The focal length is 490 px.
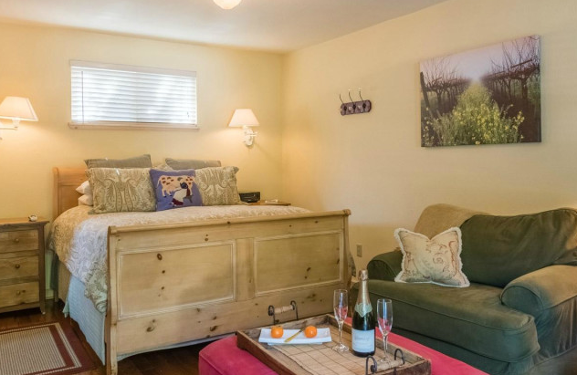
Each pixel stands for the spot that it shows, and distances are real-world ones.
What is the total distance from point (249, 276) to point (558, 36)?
2334 millimetres

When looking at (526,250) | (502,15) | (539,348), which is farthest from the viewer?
(502,15)

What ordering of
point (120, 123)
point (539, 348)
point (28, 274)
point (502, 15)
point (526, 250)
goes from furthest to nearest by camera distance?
point (120, 123) → point (28, 274) → point (502, 15) → point (526, 250) → point (539, 348)

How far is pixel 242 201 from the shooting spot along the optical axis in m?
4.97

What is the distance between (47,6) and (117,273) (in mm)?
2311

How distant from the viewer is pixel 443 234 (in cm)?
282

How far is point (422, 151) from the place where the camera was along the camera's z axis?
3.80 metres

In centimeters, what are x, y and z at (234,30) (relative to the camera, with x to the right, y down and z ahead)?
(-48, -140, 436)

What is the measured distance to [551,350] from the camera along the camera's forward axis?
88.7 inches

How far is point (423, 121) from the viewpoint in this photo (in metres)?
3.76

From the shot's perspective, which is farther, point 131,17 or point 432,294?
point 131,17

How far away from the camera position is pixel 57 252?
3855mm

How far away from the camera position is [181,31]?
4.39m

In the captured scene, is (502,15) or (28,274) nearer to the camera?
(502,15)

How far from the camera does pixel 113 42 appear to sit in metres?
4.51

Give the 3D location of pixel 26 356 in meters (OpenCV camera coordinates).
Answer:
(-1.60, 1.03, 3.02)

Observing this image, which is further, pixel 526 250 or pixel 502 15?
pixel 502 15

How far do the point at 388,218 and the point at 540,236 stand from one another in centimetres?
158

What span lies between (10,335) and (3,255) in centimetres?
63

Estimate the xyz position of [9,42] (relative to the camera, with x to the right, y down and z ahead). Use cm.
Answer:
(-231, -120, 409)

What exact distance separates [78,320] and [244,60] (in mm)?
3086

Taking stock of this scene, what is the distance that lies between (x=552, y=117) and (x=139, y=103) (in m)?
3.49

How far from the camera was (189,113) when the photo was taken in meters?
4.95
